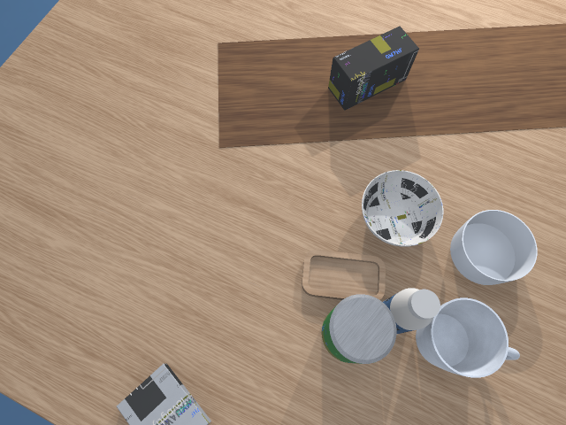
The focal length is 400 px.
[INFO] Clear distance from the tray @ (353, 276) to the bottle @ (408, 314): 4 millimetres
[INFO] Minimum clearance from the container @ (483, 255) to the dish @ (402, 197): 29 millimetres
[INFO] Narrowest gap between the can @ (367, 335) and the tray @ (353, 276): 7 millimetres
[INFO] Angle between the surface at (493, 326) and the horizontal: 86 degrees
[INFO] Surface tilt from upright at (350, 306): 90 degrees
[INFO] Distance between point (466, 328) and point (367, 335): 184 millimetres
